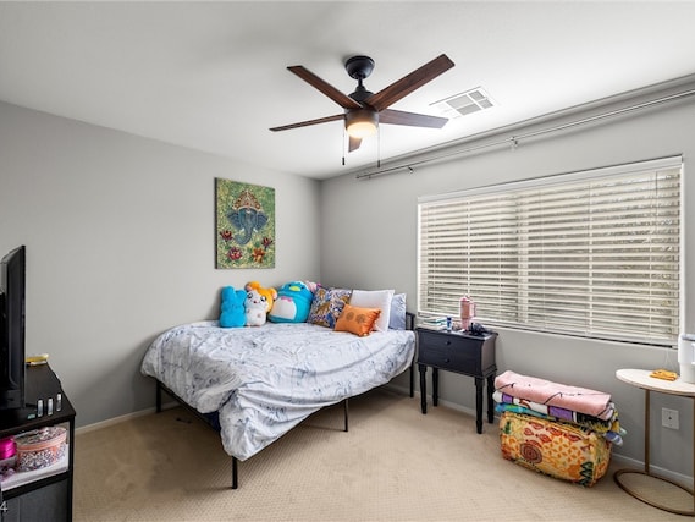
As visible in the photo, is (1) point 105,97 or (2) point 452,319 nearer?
(1) point 105,97

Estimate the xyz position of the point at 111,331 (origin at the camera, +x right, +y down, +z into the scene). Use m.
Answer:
(-1.93, 0.58, 2.80)

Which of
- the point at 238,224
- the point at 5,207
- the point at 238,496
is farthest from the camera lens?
the point at 238,224

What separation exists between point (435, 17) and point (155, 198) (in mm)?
2616

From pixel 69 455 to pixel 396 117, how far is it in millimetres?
2266

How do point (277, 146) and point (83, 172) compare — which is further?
point (277, 146)

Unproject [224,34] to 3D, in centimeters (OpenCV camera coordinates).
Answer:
(-61, -111, 170)

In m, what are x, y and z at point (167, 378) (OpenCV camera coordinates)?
(-1.41, 0.92, 2.70)

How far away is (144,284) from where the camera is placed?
118 inches

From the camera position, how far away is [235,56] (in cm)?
187

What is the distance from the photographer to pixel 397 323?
355 cm

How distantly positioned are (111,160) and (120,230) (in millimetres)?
571

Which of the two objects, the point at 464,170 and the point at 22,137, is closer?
the point at 22,137

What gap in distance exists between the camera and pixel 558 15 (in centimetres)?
165

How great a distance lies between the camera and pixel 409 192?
12.0 ft

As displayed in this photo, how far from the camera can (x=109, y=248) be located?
2.80 m

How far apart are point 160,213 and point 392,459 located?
2752mm

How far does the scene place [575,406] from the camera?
2233 mm

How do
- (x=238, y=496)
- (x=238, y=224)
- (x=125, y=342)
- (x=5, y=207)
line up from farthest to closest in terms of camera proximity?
(x=238, y=224), (x=125, y=342), (x=5, y=207), (x=238, y=496)

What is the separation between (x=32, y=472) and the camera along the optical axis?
133cm

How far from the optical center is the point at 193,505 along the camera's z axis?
1891mm

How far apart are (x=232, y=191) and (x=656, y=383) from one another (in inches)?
141

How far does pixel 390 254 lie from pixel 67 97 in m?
2.99
